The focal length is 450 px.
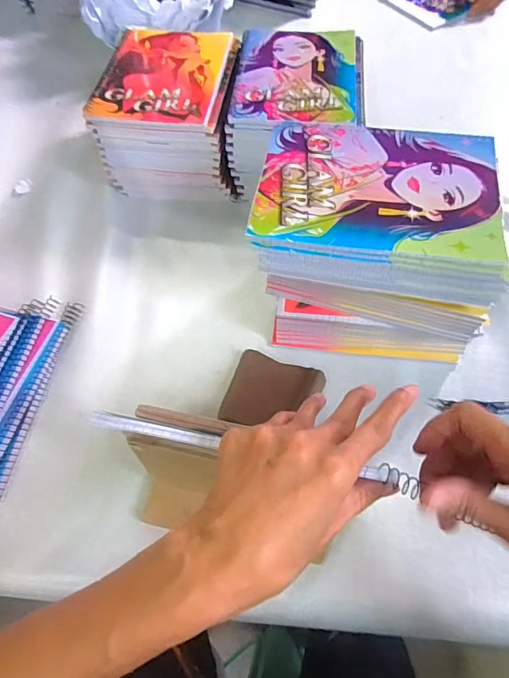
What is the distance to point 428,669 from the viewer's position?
1052 millimetres

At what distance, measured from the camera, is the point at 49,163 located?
65.6 cm

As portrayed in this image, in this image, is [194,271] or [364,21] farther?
[364,21]

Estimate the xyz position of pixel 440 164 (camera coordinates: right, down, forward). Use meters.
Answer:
(0.160, -0.150, 0.385)

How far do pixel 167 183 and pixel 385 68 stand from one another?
446mm

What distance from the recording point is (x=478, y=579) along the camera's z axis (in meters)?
0.369

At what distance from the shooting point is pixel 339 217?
0.357m

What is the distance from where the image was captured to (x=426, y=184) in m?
0.375

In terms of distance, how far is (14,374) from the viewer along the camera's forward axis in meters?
0.444

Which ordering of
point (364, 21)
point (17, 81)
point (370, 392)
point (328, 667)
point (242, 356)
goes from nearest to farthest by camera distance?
point (370, 392) → point (242, 356) → point (328, 667) → point (17, 81) → point (364, 21)

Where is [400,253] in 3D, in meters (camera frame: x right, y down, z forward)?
(0.111, -0.065, 0.340)

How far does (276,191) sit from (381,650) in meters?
0.546

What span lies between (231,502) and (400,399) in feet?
0.385

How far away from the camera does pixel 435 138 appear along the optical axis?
400 millimetres

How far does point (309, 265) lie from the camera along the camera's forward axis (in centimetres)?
37.6

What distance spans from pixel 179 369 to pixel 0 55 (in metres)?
0.699

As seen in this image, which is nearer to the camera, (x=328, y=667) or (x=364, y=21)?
(x=328, y=667)

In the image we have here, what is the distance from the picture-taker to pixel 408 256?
340 mm

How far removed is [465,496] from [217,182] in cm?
47.4

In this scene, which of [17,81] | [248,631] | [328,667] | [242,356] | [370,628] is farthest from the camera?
[248,631]

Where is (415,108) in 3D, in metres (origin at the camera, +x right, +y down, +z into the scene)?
(0.257, -0.369, 0.715)

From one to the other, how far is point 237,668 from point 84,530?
687 millimetres

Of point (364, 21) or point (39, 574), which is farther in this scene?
point (364, 21)
